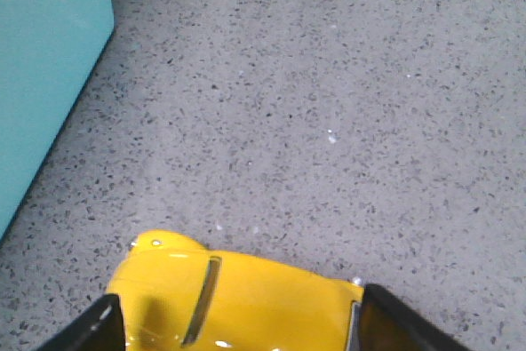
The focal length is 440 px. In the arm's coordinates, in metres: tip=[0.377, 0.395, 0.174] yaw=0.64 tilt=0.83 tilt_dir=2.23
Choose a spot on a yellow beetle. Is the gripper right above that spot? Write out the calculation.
Yellow beetle: at (264, 328)
Spot straight below the gripper: (251, 331)
Offset right in the picture ≈ 0.004 m
Offset up in the picture ≈ 0.001 m
Picture right, in the arm's axes = (cos(yaw), sin(yaw)) = (cos(0.64), sin(0.64)) = (0.802, 0.597)
Picture up, in the arm's axes = (-sin(yaw), cos(yaw)) = (-0.597, 0.802)
Move = offset right × picture right + offset up × picture up = 0.004 × (0.802, 0.597) + 0.001 × (-0.597, 0.802) = (0.003, 0.003) m
Target = tip + move = (0.377, 0.395) + (0.003, 0.003) = (0.380, 0.398) m
Distance to move = √(0.003² + 0.003²) = 0.004 m
Lined up (within 0.02 m)? 0.004 < 0.02, so yes
